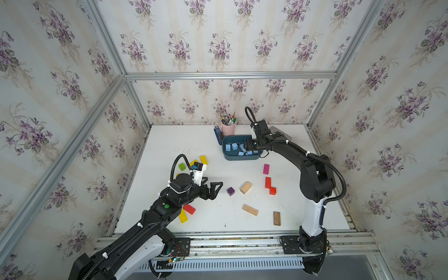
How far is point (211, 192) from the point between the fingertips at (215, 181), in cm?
10.1
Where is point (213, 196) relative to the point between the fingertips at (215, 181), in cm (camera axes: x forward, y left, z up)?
-9.7, -0.1, -3.5
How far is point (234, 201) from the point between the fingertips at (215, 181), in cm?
19.3
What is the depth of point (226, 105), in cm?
115.5
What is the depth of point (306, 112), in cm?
120.5
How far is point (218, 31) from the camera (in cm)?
83.1
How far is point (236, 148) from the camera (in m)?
1.08
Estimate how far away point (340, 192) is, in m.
0.96
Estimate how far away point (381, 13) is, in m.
0.73
